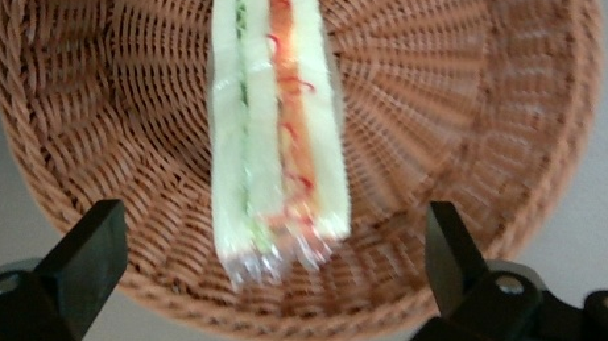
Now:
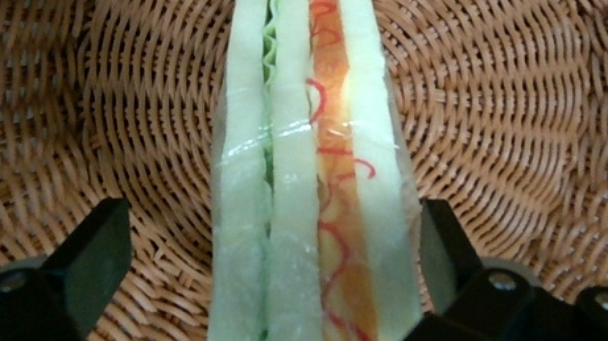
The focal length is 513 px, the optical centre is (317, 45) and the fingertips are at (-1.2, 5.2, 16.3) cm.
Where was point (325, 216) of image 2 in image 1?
[282, 119]
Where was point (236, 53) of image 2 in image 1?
[217, 24]
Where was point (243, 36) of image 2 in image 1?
[221, 11]
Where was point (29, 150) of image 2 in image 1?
[79, 112]
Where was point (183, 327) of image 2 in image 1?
[205, 233]
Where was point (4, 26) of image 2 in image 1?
[53, 24]
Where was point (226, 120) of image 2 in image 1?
[214, 68]
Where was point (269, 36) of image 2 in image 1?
[240, 9]
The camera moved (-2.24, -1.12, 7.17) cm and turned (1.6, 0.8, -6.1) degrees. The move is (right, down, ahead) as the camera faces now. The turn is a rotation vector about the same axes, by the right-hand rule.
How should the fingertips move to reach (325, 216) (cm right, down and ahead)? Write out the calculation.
Match in image 1: (282, 119)
Lens distortion: small
With the camera's turn undone = (282, 119) rotated by (-1.6, -0.8, 6.1) degrees = (266, 129)
Parallax in y = 129 - 216 = -87 px
Pixels from centre = 129 - 45 = 84 px
Depth = (focal length * move down - pixels from centre * move ahead) / parallax = (513 * (-1.12) - 84 * 7.17) / (-87) = (-574.56 - 602.28) / (-87) = -1176.84 / (-87) = 13.5 cm
Right of the camera = (x - centre x) * depth / focal length = (325 - 317) * 13.5 / 513 = 0.2 cm
Down from the camera = (y - centre y) * depth / focal length = (216 - 45) * 13.5 / 513 = 4.5 cm
Offset = (right, down, depth) - fingertips = (0.2, 4.5, 13.5) - (-1.2, 5.2, 16.3) = (1.4, -0.7, -2.8) cm
Between the fingers? maybe
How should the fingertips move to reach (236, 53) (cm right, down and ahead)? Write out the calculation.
Match in image 1: (217, 24)
Lens distortion: small
With the camera's turn undone = (217, 24) rotated by (-1.6, -0.8, 6.1) degrees = (212, 27)
Parallax in y = 27 - 53 = -26 px
Pixels from centre = 27 - 45 = -18 px
Depth = (focal length * move down - pixels from centre * move ahead) / parallax = (513 * (-1.12) - (-18) * 7.17) / (-26) = (-574.56 - (-129.06)) / (-26) = -445.5 / (-26) = 17.1 cm
Right of the camera = (x - centre x) * depth / focal length = (236 - 317) * 17.1 / 513 = -2.7 cm
Down from the camera = (y - centre y) * depth / focal length = (53 - 45) * 17.1 / 513 = 0.3 cm
Offset = (right, down, depth) - fingertips = (-2.7, 0.3, 17.1) - (-1.2, 5.2, 16.3) = (-1.5, -4.9, 0.8) cm
Between the fingers? no
